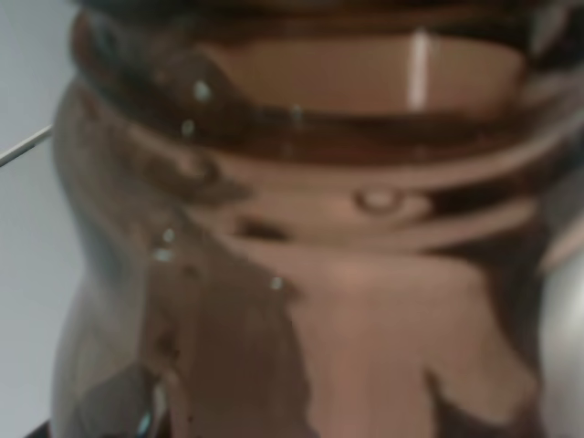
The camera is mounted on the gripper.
Let me know the depth of the spot at pixel (19, 235). In cm, please. Leave out the unit.

41.1

